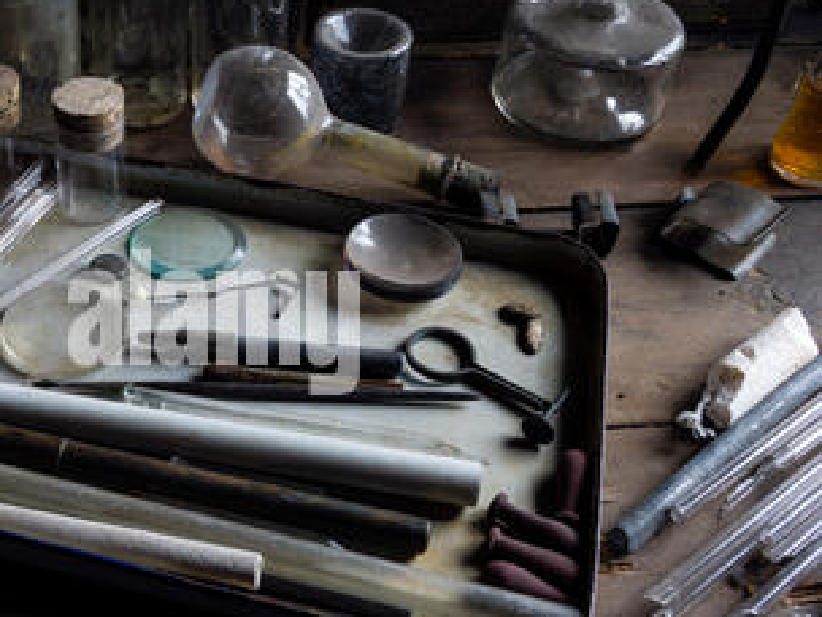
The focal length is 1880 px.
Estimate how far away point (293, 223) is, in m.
0.785
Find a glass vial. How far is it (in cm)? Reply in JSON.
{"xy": [90, 150], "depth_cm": 76.3}
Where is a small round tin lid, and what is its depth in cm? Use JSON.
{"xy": [404, 255], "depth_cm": 76.0}
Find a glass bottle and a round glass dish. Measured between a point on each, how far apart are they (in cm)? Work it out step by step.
Glass bottle: pixel (585, 55), depth ≈ 81.8 cm
Round glass dish: pixel (187, 244), depth ≈ 77.2 cm
Gap in the image plane ≈ 19.2 cm
Depth gap = 81.8 − 77.2 = 4.6 cm
Total distance = √(gap in the image plane² + depth gap²) = √(19.2² + 4.6²) = 19.7 cm
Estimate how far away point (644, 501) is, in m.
0.683
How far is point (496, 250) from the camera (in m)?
0.764
